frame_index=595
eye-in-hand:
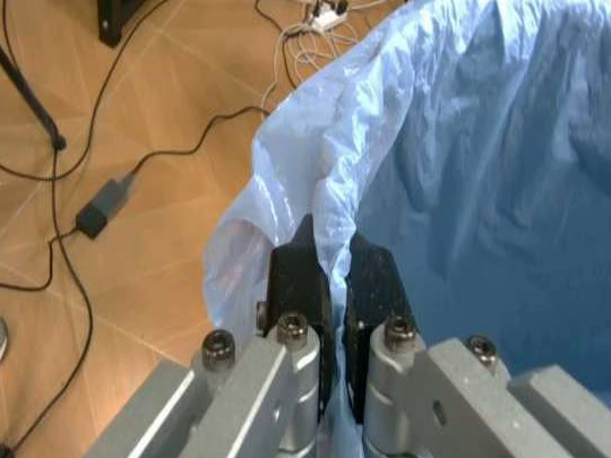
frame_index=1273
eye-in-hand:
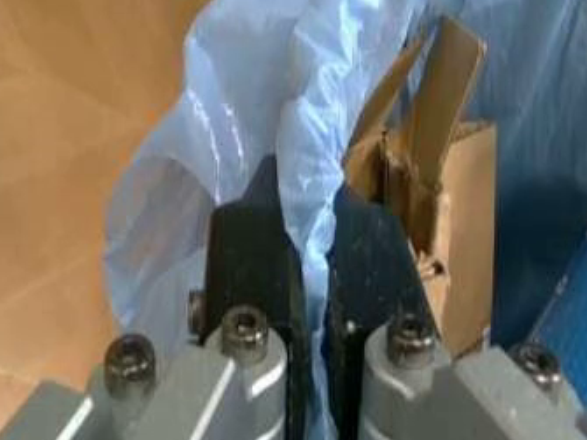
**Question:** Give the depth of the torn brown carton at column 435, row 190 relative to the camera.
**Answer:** The depth is 0.159m.

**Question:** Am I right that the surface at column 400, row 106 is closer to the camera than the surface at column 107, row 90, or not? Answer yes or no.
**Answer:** yes

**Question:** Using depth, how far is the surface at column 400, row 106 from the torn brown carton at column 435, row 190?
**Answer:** That's roughly 0.021m.

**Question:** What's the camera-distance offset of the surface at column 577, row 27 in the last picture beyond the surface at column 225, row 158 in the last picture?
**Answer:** My estimate is 0.047m.

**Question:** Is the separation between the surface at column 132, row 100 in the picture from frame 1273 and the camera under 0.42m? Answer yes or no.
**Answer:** no

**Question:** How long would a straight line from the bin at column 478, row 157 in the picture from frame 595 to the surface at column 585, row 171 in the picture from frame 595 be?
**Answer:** About 0.047m, straight-line.

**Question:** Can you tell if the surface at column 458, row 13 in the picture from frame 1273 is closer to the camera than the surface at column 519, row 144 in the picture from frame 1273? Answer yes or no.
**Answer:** yes

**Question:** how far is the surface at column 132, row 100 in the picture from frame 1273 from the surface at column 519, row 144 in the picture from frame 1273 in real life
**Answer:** Close to 0.930m.

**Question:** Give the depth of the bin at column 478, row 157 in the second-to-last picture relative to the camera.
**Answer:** The camera is 0.175m from the bin at column 478, row 157 in the second-to-last picture.

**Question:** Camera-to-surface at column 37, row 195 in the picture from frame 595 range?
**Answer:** 0.888m from the camera.

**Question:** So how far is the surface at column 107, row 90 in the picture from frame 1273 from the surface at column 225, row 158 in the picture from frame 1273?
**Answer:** It's about 0.970m.

